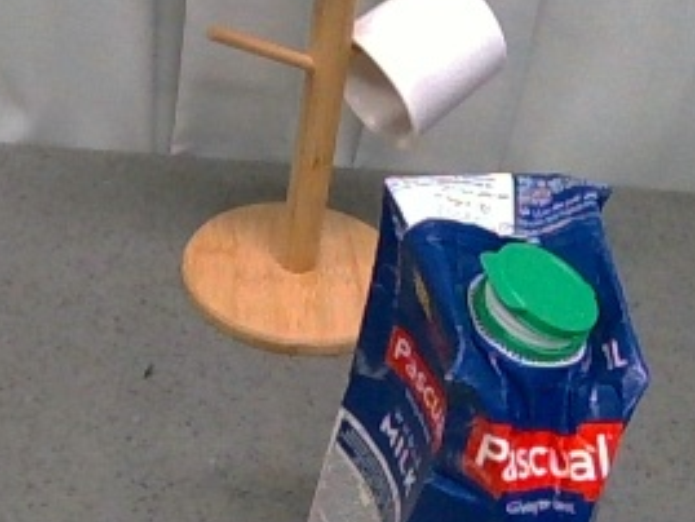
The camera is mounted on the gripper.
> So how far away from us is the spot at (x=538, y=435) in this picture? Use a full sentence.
The spot at (x=538, y=435) sits 282 millimetres from the camera.
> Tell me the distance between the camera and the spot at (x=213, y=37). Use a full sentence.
The camera sees the spot at (x=213, y=37) at a depth of 473 millimetres.
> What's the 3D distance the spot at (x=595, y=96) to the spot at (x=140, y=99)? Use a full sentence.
In the real scene, the spot at (x=595, y=96) and the spot at (x=140, y=99) are separated by 301 millimetres, point to point.
